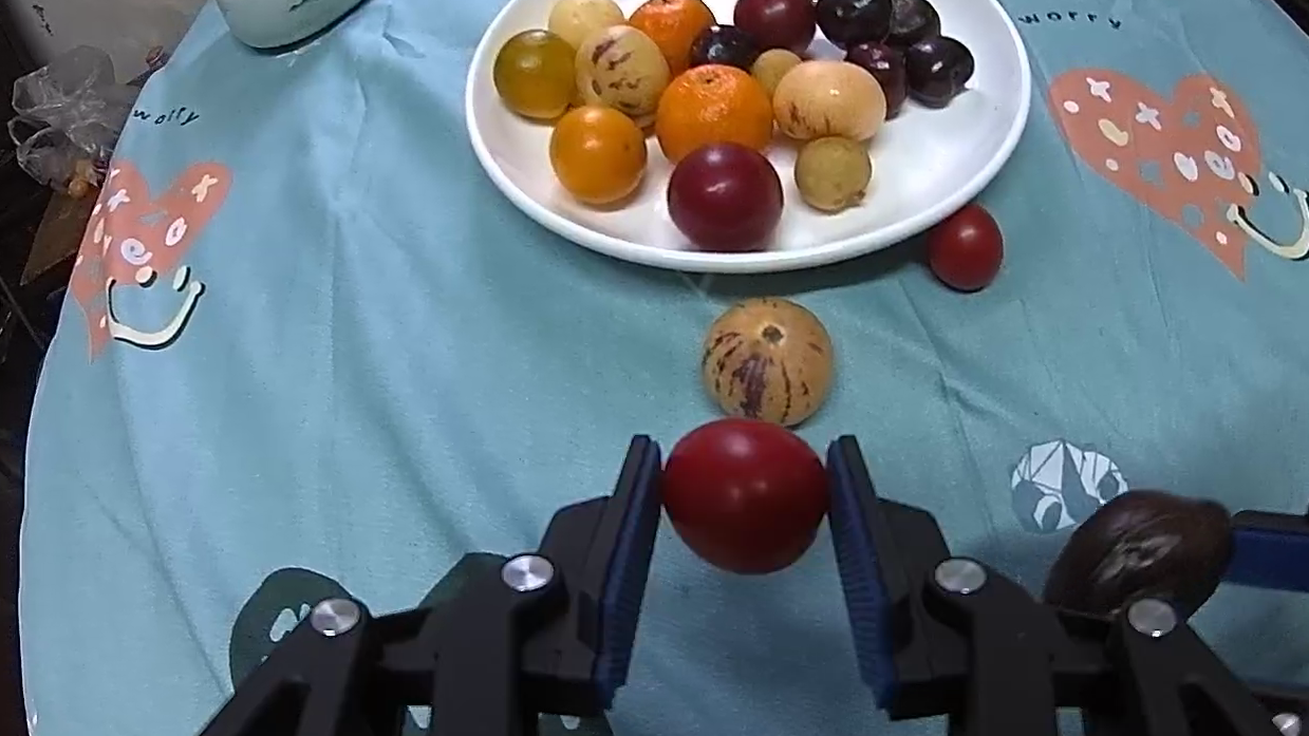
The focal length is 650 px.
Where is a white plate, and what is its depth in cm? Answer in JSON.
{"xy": [937, 157], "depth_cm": 26.0}
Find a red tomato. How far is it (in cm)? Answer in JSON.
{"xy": [743, 491], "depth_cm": 10.9}
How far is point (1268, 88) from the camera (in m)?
0.305
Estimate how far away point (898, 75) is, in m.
0.261
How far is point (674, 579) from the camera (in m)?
0.184
